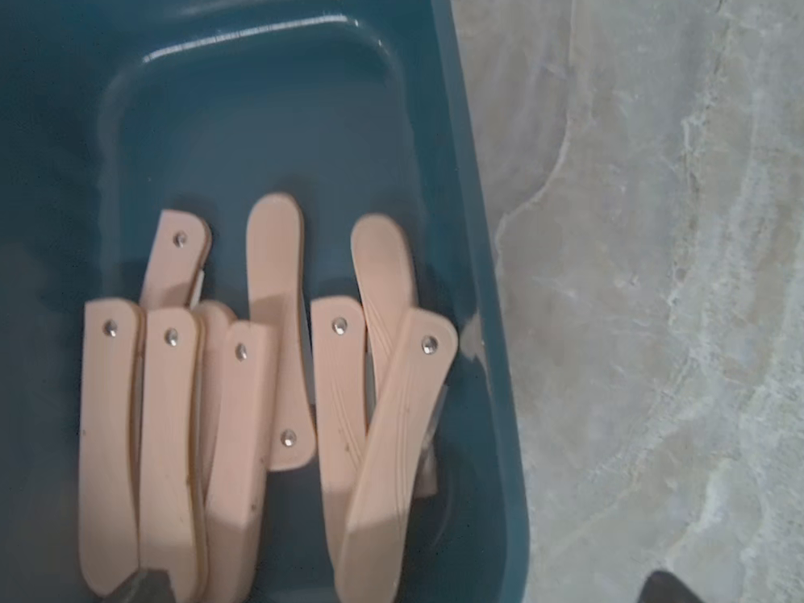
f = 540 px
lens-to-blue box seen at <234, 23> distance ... 22.9 centimetres
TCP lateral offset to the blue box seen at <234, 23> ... left 7.2 centimetres
